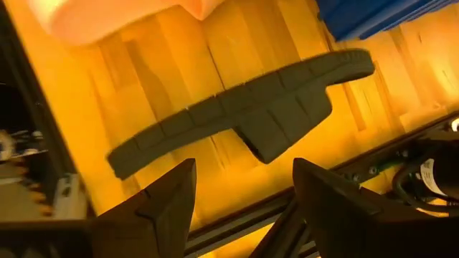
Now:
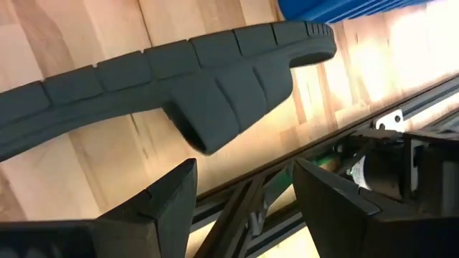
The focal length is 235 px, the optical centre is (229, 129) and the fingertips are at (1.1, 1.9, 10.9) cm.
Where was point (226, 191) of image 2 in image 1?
[289, 194]
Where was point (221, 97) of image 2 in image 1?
[272, 121]
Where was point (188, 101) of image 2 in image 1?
[249, 126]
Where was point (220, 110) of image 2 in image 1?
[272, 130]
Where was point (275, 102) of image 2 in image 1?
[318, 119]
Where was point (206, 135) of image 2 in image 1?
[263, 149]
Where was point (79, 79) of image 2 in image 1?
[178, 120]
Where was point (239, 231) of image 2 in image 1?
[293, 231]
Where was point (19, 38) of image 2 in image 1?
[139, 92]
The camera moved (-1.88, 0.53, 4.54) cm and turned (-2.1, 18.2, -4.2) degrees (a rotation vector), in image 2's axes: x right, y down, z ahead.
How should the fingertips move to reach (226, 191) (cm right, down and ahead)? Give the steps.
Same point in image 1: (289, 194)
Lens distortion: small
Corrected for the turn = (289, 194) rotated by (2.1, -18.2, 4.2) degrees = (209, 185)
Shift in x = 209 - 226 = -17 px
Pixels from centre = 209 - 229 = -20 px
Depth = (focal length × move right - pixels from centre × move ahead) / shift = (235 × (-1.88) - (-20) × 4.54) / (-17) = (-441.8 - (-90.8)) / (-17) = -351 / (-17) = 20.6 cm
Right of the camera = (x - centre x) × depth / focal length = (226 - 229) × 20.6 / 235 = -0.3 cm
Down from the camera = (y - centre y) × depth / focal length = (191 - 129) × 20.6 / 235 = 5.4 cm
From the fingertips = (right, down, depth) - fingertips = (-0.3, 5.4, 20.6) - (1.1, 1.9, 10.9) = (-1.4, 3.5, 9.7) cm
Would closing now pinch that exact spot? no
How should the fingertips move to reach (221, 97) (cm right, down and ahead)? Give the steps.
Same point in image 1: (272, 121)
Lens distortion: small
Corrected for the turn = (272, 121) rotated by (2.1, -18.2, 4.2) degrees = (198, 113)
Shift in x = 198 - 221 = -23 px
Pixels from centre = 198 - 229 = -31 px
Depth = (focal length × move right - pixels from centre × move ahead) / shift = (235 × (-1.88) - (-31) × 4.54) / (-23) = (-441.8 - (-140.74)) / (-23) = -301.06 / (-23) = 13.1 cm
Right of the camera = (x - centre x) × depth / focal length = (221 - 229) × 13.1 / 235 = -0.4 cm
Down from the camera = (y - centre y) × depth / focal length = (97 - 129) × 13.1 / 235 = -1.8 cm
From the fingertips = (right, down, depth) - fingertips = (-0.4, -1.8, 13.1) - (1.1, 1.9, 10.9) = (-1.5, -3.7, 2.2) cm
Would closing now pinch that exact spot? no
